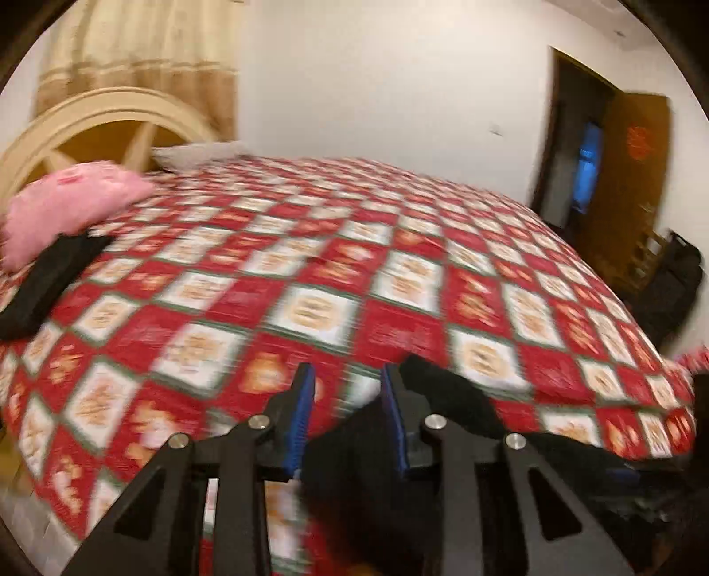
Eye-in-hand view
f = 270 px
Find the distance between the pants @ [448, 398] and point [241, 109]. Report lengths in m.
2.27 meters.
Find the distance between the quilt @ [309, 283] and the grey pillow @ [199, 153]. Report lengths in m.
1.35 meters.
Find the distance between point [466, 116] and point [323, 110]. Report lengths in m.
1.14 meters.
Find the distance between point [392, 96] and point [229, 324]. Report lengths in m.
2.16 meters.
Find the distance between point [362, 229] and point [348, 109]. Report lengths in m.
1.84 meters.
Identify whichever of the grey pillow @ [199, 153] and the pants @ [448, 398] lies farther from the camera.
The grey pillow.
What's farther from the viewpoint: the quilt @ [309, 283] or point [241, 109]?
Point [241, 109].
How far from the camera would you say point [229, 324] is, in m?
0.26 meters.
